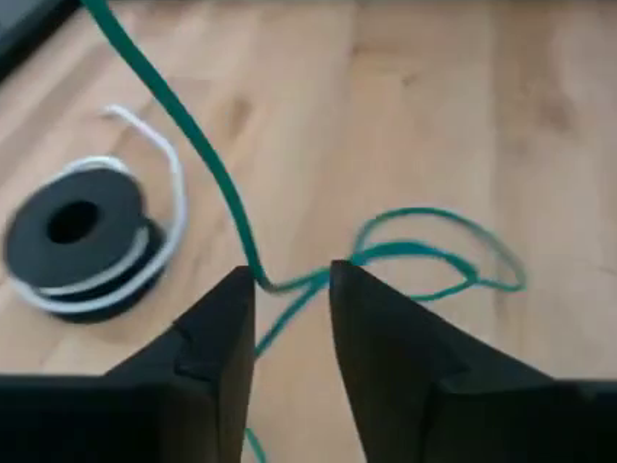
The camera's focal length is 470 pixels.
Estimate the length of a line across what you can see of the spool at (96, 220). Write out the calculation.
Actual size ≈ 7.1 cm
Endpoints: (51, 180), (159, 277)
Size in the image = √((159 − 51)² + (277 − 180)²) = 145 px
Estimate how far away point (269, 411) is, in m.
0.176
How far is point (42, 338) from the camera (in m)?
0.212
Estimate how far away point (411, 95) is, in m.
0.286
